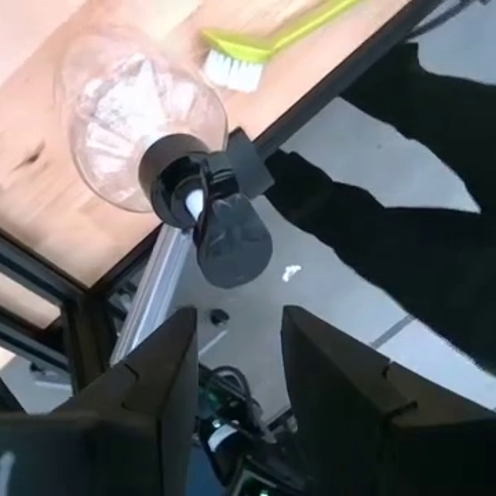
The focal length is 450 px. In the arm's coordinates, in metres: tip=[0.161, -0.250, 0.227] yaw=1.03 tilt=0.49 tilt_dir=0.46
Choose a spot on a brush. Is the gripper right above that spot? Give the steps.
Brush: pixel (243, 53)
Where the gripper would land: (157, 213)
Offset right in the image ≈ 0.101 m
Offset up in the image ≈ 0.024 m
Image right, in the arm's axes = (cos(yaw), sin(yaw)) = (cos(1.03), sin(1.03)) = (0.515, 0.857)
Image up, in the arm's axes = (-sin(yaw), cos(yaw)) = (-0.857, 0.515)
Move = offset right · image right + offset up · image up = 0.101 · (0.515, 0.857) + 0.024 · (-0.857, 0.515) = (0.031, 0.099) m
Target = tip + move = (0.161, -0.250) + (0.031, 0.099) = (0.192, -0.151) m
Length of the move = √(0.031² + 0.099²) = 0.104 m
Lined up (within 0.02 m)? 0.104 ≥ 0.02, so no
